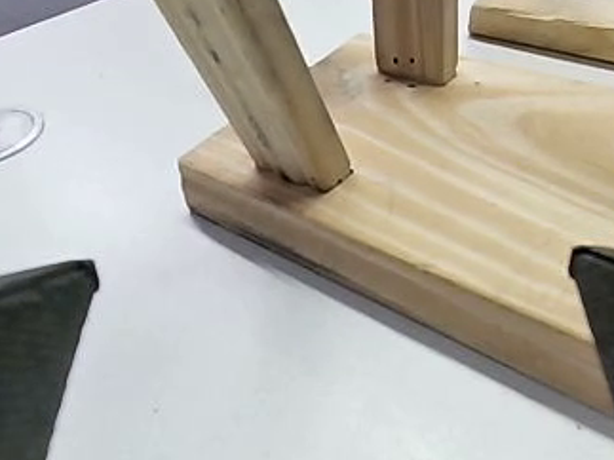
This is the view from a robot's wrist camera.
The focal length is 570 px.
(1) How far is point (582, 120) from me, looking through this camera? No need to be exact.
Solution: 23 cm
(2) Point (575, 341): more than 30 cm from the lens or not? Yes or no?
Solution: no
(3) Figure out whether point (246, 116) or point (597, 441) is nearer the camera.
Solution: point (597, 441)
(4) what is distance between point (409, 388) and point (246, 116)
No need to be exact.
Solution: 11 cm
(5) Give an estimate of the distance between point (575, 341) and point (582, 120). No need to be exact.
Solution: 11 cm
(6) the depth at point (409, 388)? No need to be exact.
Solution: 18 cm
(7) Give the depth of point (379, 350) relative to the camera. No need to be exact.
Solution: 19 cm
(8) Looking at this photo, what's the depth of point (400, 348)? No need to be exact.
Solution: 19 cm
